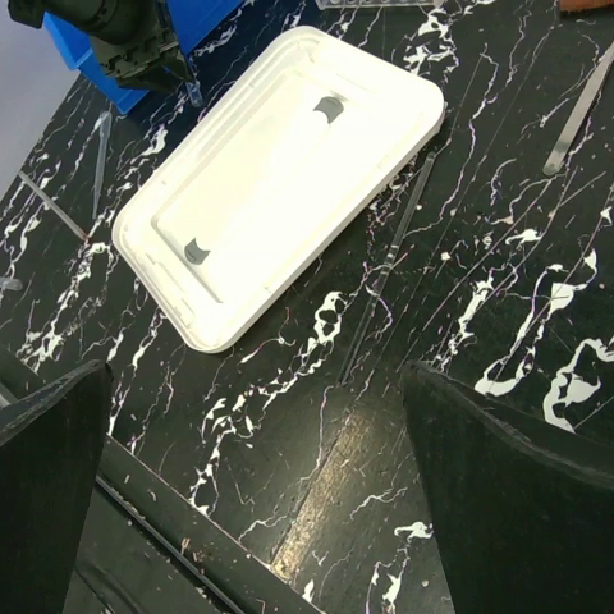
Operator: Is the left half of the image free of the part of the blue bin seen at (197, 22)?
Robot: No
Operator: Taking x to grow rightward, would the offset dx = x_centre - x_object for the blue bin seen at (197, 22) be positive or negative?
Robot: Positive
